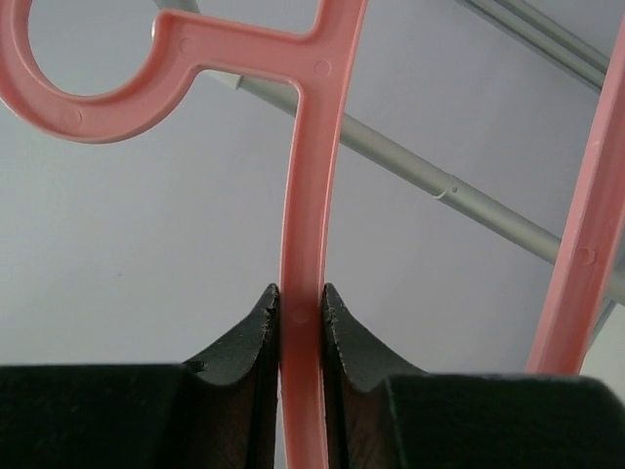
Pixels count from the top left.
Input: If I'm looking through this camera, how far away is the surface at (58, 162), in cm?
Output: 51.2 cm
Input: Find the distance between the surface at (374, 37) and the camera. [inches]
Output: 20.4 in
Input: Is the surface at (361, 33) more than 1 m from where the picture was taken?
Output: no
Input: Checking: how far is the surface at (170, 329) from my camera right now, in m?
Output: 0.566 m
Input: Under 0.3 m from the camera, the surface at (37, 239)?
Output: no
